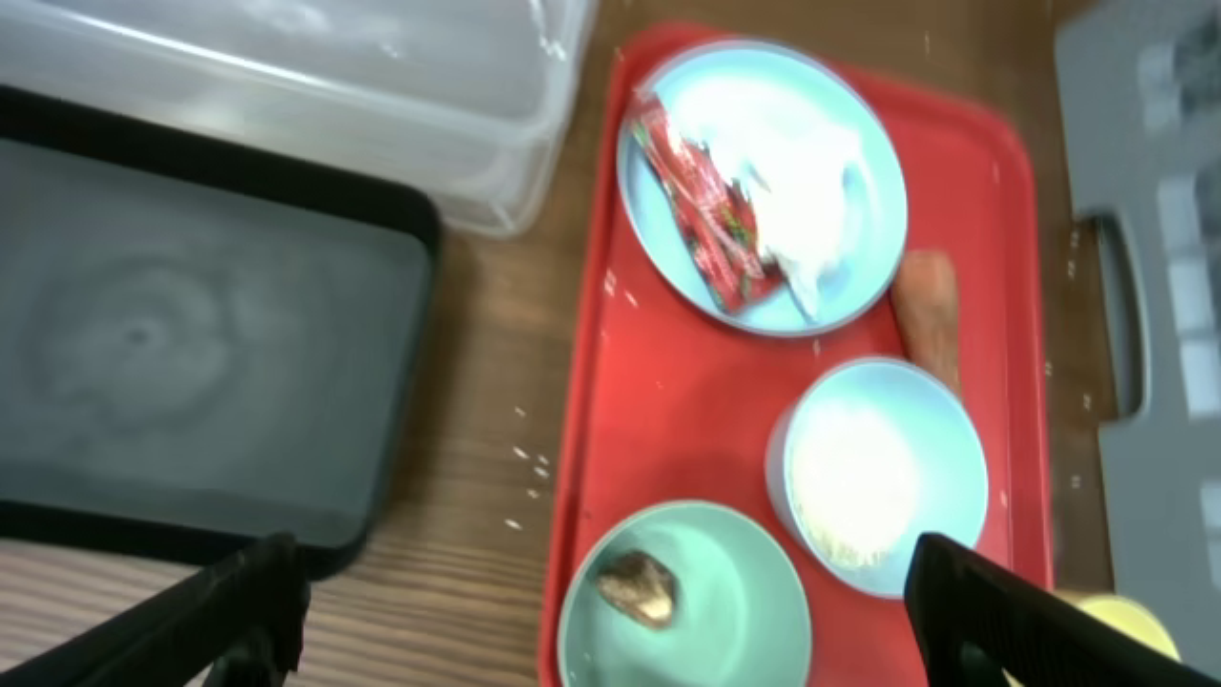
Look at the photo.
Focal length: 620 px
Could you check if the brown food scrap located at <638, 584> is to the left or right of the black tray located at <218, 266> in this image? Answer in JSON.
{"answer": "right"}
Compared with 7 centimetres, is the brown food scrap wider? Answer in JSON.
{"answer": false}
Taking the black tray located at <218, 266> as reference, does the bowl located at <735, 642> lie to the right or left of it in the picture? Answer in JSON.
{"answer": "right"}
